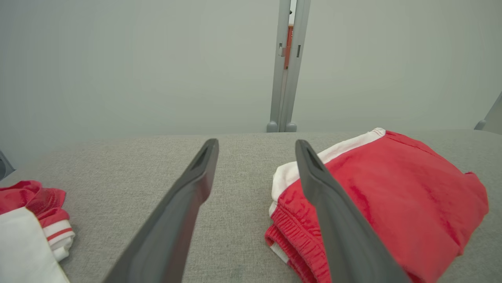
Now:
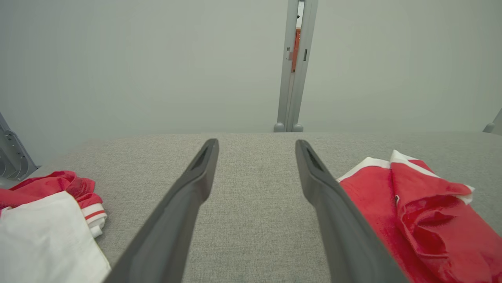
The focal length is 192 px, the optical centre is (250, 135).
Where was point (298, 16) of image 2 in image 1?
[290, 12]
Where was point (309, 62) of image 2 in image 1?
[302, 58]
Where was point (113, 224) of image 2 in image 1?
[82, 243]
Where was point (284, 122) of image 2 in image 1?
[277, 121]
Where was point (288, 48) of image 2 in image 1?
[281, 44]
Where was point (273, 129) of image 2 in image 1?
[266, 129]
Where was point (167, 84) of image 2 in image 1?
[153, 82]
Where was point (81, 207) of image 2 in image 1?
[43, 226]
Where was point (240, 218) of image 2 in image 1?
[229, 233]
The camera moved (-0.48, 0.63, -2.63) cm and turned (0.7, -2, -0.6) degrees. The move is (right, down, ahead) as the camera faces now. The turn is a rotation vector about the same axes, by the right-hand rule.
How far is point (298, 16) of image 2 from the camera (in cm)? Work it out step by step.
In image 1: (290, 12)
Lens distortion: small
Corrected for the turn = (290, 12) rotated by (-0.7, 2, 0.6) degrees = (298, 15)
Disparity in y = 15 − 16 = -1 px, too small to triangulate
Depth by eye ≈ 55.7 cm
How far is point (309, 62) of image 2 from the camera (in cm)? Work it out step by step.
In image 1: (302, 58)
Lens distortion: small
Corrected for the turn = (302, 58) rotated by (-0.7, 2, 0.6) degrees = (310, 61)
Disparity in x = 310 − 309 = 1 px, too small to triangulate
Depth by eye ≈ 61.1 cm
